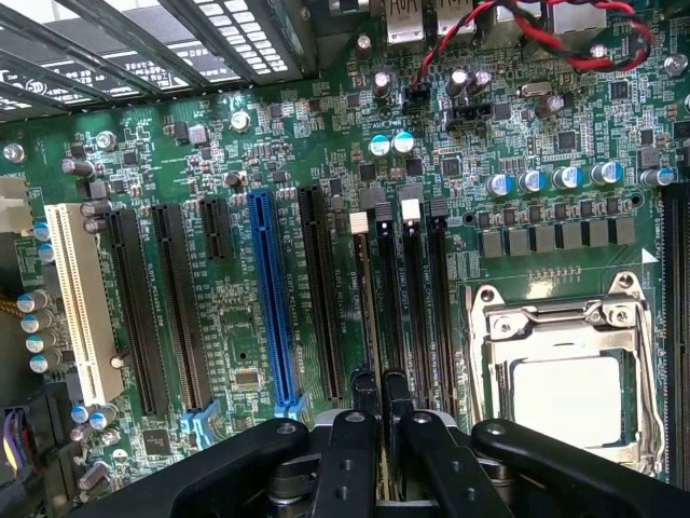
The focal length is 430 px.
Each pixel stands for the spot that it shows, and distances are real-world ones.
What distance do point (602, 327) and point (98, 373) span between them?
20.9cm

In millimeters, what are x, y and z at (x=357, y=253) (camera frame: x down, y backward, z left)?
(-4, -172, -5)

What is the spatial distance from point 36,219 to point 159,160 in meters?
0.062

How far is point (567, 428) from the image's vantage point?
6.87 inches

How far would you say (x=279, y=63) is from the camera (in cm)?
14.9

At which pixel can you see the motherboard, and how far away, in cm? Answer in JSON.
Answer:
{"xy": [249, 325], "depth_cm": 18.5}

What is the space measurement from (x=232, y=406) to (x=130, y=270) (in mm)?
74

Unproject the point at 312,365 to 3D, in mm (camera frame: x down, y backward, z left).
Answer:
(44, -185, 14)

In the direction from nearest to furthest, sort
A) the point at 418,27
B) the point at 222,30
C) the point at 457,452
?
1. the point at 457,452
2. the point at 222,30
3. the point at 418,27

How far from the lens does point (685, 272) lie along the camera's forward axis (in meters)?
0.168

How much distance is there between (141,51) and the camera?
127 millimetres

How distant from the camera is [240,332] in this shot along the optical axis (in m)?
0.185

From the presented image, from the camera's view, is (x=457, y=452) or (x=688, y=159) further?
(x=688, y=159)

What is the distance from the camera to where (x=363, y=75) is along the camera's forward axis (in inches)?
6.59

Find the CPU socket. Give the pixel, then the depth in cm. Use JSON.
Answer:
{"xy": [561, 372], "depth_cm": 17.2}

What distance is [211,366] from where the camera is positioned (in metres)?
0.188

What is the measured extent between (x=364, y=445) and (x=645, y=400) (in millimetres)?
146

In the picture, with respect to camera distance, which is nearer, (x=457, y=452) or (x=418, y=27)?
(x=457, y=452)

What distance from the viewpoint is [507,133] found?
0.547 ft
